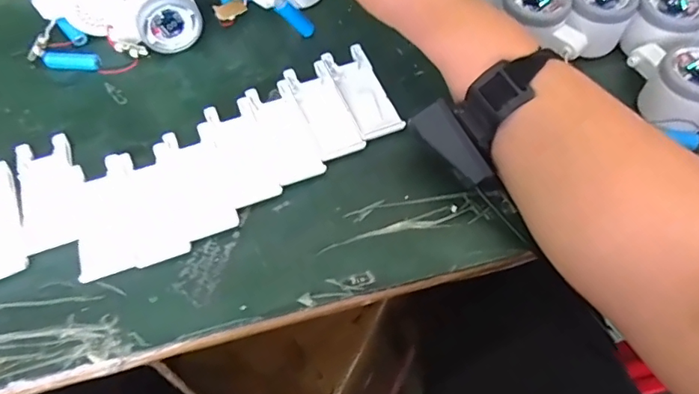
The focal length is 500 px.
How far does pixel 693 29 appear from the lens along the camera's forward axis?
0.422 m

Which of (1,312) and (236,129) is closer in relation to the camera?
(1,312)

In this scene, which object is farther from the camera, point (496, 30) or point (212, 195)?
point (212, 195)

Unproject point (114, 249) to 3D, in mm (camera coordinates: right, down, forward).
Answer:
(-173, 38, 370)

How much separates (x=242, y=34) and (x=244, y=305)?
0.286 meters

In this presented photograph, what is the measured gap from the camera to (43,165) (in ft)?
1.353

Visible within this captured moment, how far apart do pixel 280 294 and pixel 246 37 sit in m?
0.277

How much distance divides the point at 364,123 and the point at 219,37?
18.7cm

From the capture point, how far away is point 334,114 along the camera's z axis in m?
0.440

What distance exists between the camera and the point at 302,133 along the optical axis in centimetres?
43.0

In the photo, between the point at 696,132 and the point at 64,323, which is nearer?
the point at 64,323

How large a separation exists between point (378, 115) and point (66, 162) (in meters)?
0.263

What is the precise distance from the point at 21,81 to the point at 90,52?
0.219ft

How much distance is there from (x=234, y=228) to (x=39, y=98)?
0.237m

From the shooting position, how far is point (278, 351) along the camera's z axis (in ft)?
2.742

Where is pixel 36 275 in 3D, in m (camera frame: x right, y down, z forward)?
(-0.229, 0.057, 0.367)

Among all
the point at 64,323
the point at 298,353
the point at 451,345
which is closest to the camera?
the point at 64,323

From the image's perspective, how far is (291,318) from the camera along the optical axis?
35.4 cm

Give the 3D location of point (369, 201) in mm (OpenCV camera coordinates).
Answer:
(16, 4, 400)

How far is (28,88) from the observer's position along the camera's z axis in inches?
18.31

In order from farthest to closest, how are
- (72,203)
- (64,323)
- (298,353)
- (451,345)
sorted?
(298,353), (451,345), (72,203), (64,323)

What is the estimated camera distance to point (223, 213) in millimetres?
392

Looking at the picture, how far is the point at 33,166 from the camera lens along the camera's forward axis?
412 millimetres
